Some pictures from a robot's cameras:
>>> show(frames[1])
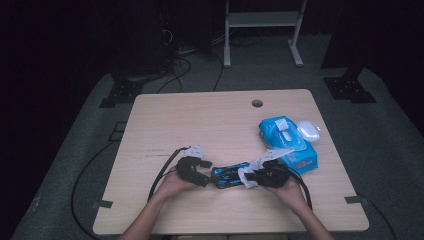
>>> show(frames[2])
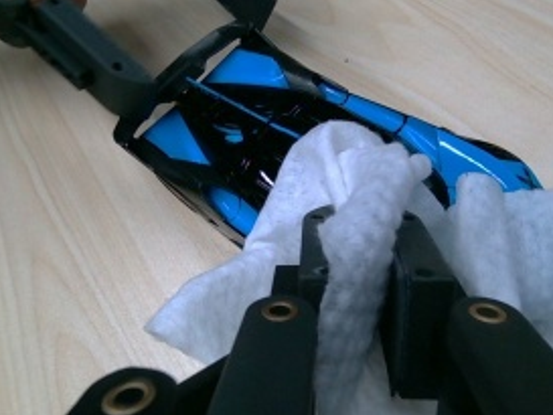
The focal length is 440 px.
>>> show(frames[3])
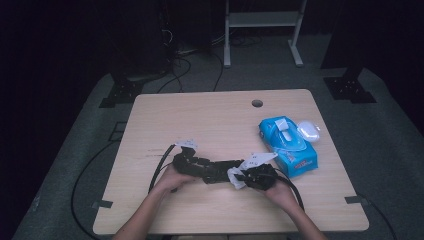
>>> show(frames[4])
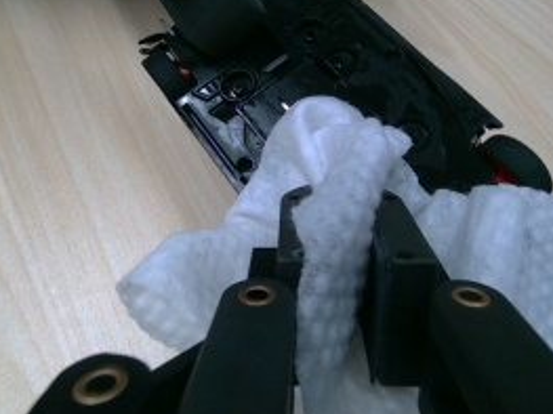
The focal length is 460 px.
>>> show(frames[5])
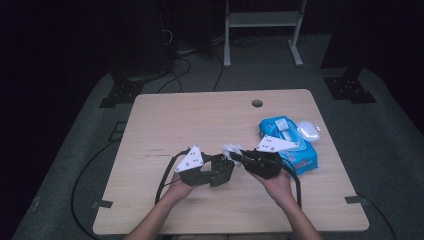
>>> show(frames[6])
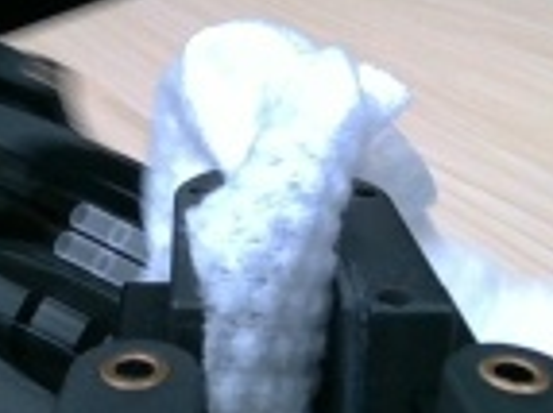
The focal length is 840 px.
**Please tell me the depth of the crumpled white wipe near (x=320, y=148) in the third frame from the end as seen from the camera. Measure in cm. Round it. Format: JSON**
{"answer_cm": 9}

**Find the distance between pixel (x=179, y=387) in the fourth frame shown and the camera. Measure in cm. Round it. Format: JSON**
{"answer_cm": 6}

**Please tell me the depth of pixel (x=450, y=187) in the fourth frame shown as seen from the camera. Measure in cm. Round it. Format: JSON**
{"answer_cm": 10}

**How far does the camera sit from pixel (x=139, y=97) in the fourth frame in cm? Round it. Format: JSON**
{"answer_cm": 18}

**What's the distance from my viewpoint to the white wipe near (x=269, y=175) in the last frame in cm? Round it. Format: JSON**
{"answer_cm": 9}

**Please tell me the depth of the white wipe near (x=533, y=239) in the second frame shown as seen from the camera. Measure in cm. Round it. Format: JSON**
{"answer_cm": 8}

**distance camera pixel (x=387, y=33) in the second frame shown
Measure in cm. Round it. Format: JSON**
{"answer_cm": 19}

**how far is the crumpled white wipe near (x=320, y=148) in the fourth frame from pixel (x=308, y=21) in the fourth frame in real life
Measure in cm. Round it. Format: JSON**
{"answer_cm": 7}

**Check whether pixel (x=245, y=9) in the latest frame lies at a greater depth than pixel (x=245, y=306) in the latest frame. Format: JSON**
{"answer": true}

